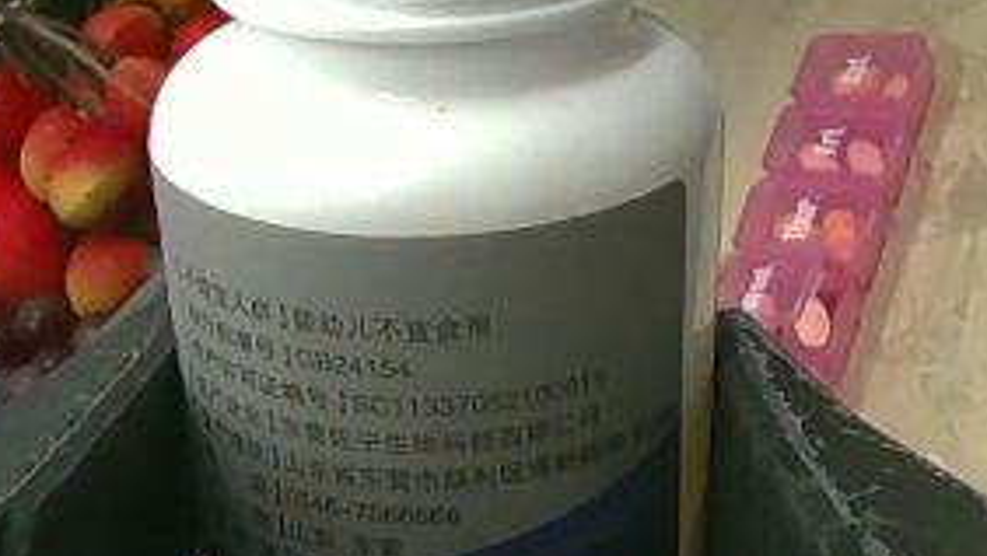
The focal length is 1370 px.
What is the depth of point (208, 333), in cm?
11.1
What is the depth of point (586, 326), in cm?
10.6
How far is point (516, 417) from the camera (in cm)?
10.7
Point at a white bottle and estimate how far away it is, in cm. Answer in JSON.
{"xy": [435, 162], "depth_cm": 10.0}
